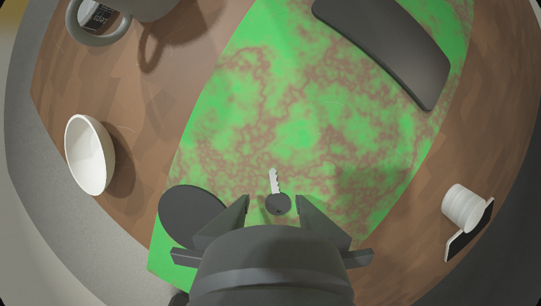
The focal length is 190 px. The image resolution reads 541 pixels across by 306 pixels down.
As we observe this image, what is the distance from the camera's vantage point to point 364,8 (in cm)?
11.8

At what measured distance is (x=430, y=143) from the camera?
6.12 inches

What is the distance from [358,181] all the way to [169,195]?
0.627 ft

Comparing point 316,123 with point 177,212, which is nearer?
point 316,123

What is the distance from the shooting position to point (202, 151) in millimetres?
166

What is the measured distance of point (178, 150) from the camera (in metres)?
0.167

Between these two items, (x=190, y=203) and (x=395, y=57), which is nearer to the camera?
(x=395, y=57)

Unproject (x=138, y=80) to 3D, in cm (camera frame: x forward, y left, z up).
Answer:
(14.9, 13.2, 7.2)

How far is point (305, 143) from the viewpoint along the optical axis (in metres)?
0.161

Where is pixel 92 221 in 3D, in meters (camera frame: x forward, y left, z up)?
(1.108, 1.607, -0.620)

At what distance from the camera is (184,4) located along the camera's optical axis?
0.128m

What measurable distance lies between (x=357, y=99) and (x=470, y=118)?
0.180 meters

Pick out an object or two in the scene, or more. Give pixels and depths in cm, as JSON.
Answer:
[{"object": "bowl", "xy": [89, 153], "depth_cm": 16.6}, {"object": "cylinder", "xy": [463, 207], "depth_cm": 13.6}, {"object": "key", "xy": [277, 197], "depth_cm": 17.2}, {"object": "phone", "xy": [391, 43], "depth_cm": 12.5}, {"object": "coaster", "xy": [187, 212], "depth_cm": 18.0}]

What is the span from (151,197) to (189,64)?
14.8 cm

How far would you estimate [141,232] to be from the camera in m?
0.200

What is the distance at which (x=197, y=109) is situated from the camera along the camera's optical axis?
156mm

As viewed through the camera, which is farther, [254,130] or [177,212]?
[177,212]

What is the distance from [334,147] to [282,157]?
47 mm
